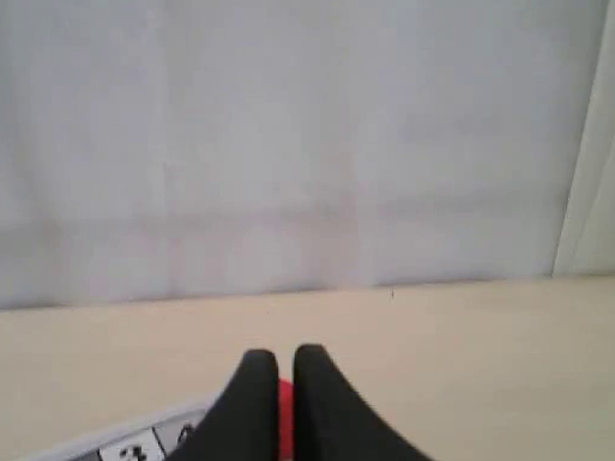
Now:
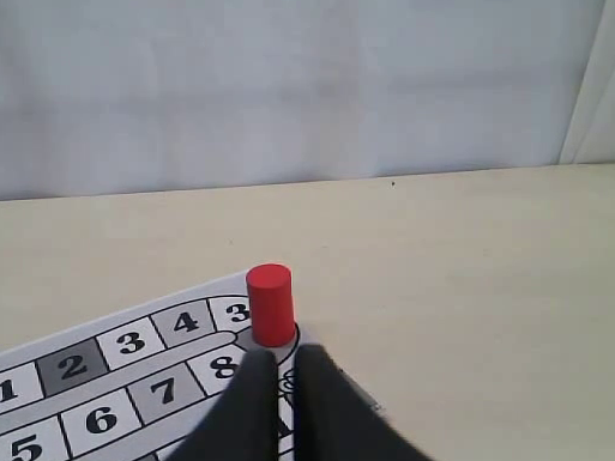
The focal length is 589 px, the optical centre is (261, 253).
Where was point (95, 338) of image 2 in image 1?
[97, 451]
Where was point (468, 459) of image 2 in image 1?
out of view
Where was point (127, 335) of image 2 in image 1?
[130, 448]
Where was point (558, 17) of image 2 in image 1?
[536, 144]
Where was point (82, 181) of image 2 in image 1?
[90, 291]
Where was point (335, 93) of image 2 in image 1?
[332, 210]
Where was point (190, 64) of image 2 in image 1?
[197, 183]
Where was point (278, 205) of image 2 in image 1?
[280, 315]
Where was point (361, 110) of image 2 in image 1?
[358, 225]
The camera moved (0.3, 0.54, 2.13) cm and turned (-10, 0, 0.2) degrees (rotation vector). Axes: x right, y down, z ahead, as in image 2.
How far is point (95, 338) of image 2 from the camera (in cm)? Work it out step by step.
In image 1: (97, 451)
Lens distortion: small
With the camera's turn undone = (97, 451) rotated by (10, 0, -0.2) degrees = (104, 342)
Disparity in x = 104 - 95 = 9 px, too small to triangulate
Estimated depth ≈ 47.2 cm
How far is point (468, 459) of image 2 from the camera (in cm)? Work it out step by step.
In image 1: out of view, so can't triangulate
Estimated depth ≈ 34.7 cm
